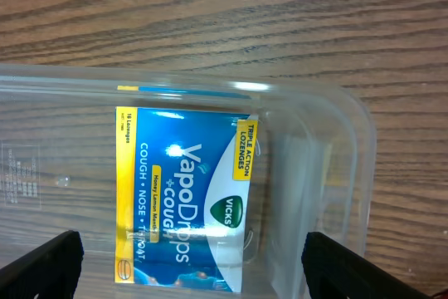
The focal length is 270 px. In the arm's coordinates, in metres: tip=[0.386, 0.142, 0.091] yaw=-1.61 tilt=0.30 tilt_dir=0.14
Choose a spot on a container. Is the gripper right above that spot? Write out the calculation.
Container: at (31, 113)
Going straight down, the gripper lands at: (194, 195)
Gap right in the image ≈ -0.123 m
Gap up in the image ≈ 0.046 m
Image right, in the arm's axes = (cos(yaw), sin(yaw)) = (cos(-1.61), sin(-1.61)) = (-0.039, -0.999)
Image up, in the arm's axes = (-sin(yaw), cos(yaw)) = (0.999, -0.039)
Move = gap right × image right + gap up × image up = -0.123 × (-0.039, -0.999) + 0.046 × (0.999, -0.039) = (0.051, 0.121) m
New position = tip + move = (0.386, 0.142) + (0.051, 0.121) = (0.437, 0.263) m
Distance to move = √(0.051² + 0.121²) = 0.131 m
Lined up (within 0.02 m)? 0.131 ≥ 0.02, so no
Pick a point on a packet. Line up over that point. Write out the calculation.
Packet: at (186, 149)
Going straight down, the gripper lands at: (194, 195)
Gap right in the image ≈ -0.005 m
Gap up in the image ≈ 0.027 m
Image right, in the arm's axes = (cos(yaw), sin(yaw)) = (cos(-1.61), sin(-1.61)) = (-0.039, -0.999)
Image up, in the arm's axes = (-sin(yaw), cos(yaw)) = (0.999, -0.039)
Move = gap right × image right + gap up × image up = -0.005 × (-0.039, -0.999) + 0.027 × (0.999, -0.039) = (0.027, 0.004) m
New position = tip + move = (0.386, 0.142) + (0.027, 0.004) = (0.413, 0.146) m
Distance to move = √(0.027² + 0.004²) = 0.027 m
Already lined up (within 0.02 m)? 0.027 ≥ 0.02, so no
